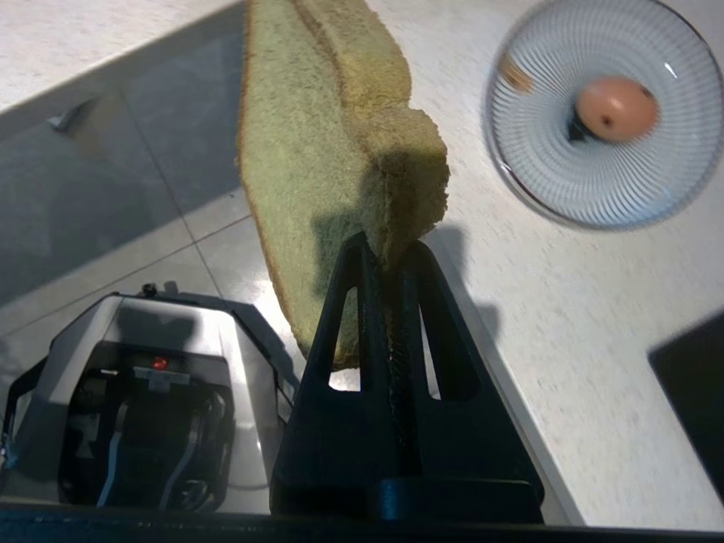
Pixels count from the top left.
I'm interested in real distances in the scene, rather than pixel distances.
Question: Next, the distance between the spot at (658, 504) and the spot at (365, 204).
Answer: Around 410 millimeters

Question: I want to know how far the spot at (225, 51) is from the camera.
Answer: Around 1200 millimeters

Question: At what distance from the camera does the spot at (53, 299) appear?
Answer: Around 1137 millimeters

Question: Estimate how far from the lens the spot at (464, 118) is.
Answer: Around 390 millimeters

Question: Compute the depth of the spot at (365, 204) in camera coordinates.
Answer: Around 126 millimeters

